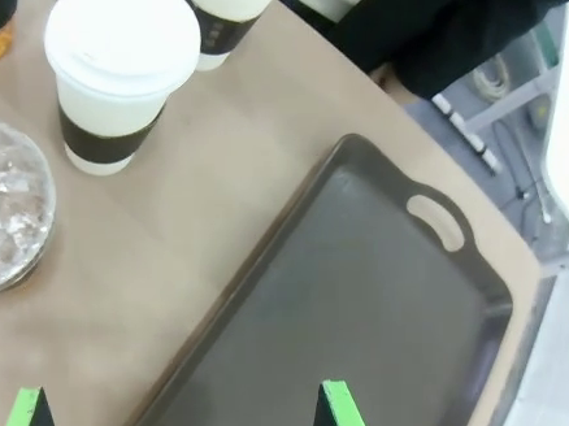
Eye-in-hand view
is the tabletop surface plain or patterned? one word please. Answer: plain
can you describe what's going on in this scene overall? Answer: a dark tray with a cut-out handle sits on a tan table, next to a couple of paper cups and a clear container with what looks like ice in it. someone in dark clothing is partly visible at the top, and there are some cables off past the edge of the table. two bright green gripper tips poke in at the bottom of the view.
What is the depth separation between point (282, 417) and point (366, 98), the farther of the two? (Unit: centimeters) Roughly is fine. Format: JSON Answer: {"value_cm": 14}
Point (130, 147) or the white cup at (121, 50): which one is farther away from the camera? Format: JSON Answer: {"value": "point (130, 147)"}
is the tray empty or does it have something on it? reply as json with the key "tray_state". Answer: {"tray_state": "empty"}
Which one is closer to the lens, point (29, 47) or point (473, 126), in this image? Format: JSON Answer: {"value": "point (29, 47)"}
How far is the white cup at (121, 50) located from point (29, 47)? (Unit: centimeters) Roughly is fine. Format: JSON Answer: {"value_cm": 22}
